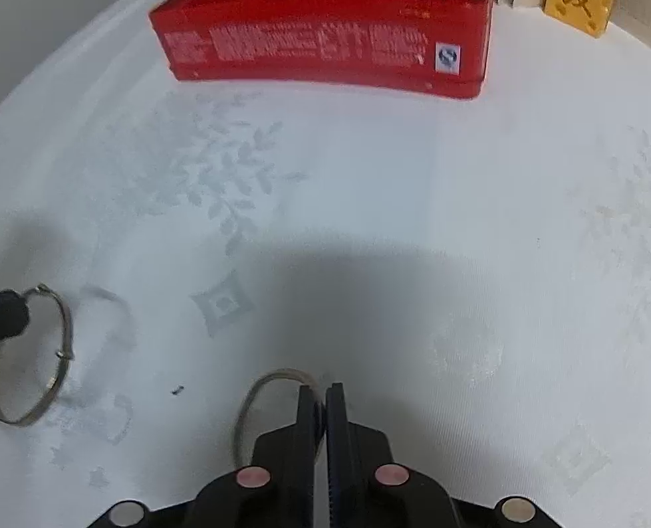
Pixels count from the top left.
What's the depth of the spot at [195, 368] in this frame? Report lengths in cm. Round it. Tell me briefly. The spot at [195, 368] sits 17 cm from the camera.
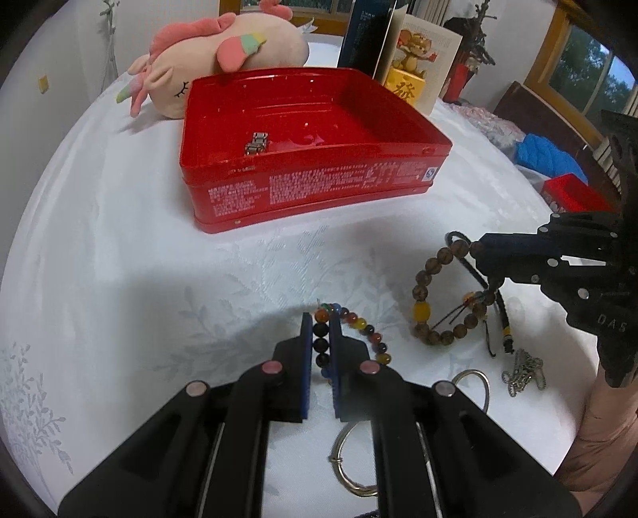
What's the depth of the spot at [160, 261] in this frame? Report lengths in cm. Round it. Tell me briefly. The spot at [160, 261] sits 17 cm from the camera.
